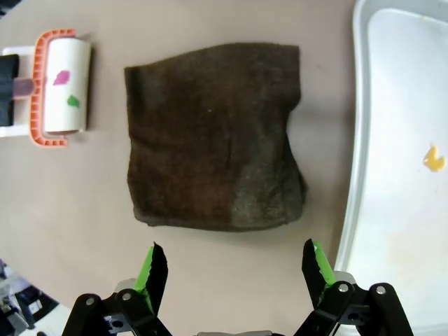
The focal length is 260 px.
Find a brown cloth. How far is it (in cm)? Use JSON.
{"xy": [213, 167], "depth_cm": 21.8}
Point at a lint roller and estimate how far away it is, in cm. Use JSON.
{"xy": [50, 77], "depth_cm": 21.6}
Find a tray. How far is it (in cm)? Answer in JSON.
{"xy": [394, 241], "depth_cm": 19.0}
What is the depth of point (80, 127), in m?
0.253
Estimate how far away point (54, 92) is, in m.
0.219
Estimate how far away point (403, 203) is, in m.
0.184
